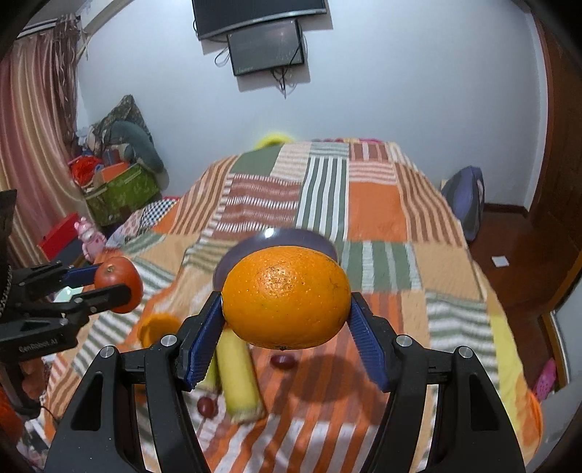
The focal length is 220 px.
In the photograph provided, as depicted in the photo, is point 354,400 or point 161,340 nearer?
point 161,340

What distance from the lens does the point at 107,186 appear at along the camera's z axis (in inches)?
42.47

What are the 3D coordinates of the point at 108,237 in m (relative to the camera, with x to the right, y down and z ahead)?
(-1.378, -0.035, 1.366)

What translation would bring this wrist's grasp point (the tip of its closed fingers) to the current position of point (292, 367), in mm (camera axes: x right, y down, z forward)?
(7, 96, 82)

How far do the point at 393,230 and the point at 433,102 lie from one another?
1.156 meters

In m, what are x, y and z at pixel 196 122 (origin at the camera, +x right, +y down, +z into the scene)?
(-0.569, -0.771, 1.228)

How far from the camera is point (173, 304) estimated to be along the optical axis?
30.8cm

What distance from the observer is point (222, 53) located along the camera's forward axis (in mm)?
928

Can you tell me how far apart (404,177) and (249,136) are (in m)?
1.050

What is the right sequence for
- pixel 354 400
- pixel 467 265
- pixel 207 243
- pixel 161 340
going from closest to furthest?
pixel 161 340 < pixel 354 400 < pixel 467 265 < pixel 207 243

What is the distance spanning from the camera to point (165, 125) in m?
1.253

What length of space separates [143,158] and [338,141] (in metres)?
1.365

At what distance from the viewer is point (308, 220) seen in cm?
44.6

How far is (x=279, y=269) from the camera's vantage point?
3.63 inches

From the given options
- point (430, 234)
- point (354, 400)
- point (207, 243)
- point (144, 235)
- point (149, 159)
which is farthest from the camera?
point (149, 159)

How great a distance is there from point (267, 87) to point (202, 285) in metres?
1.181

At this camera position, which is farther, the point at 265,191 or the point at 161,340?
the point at 265,191

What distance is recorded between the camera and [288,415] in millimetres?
165

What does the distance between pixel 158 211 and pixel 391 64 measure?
140.3cm

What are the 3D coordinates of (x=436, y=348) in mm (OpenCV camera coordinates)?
(172, 121, 191)

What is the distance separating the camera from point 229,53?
2.858ft

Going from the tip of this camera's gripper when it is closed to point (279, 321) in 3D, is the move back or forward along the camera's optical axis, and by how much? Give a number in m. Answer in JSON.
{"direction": "back", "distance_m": 0.044}

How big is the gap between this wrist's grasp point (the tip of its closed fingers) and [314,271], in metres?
0.047

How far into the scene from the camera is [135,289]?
0.155 metres

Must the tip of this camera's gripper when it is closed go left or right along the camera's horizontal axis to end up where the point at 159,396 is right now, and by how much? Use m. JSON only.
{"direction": "left", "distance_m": 0.036}

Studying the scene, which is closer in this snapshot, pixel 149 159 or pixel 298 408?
pixel 298 408

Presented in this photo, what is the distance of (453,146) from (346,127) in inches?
28.74
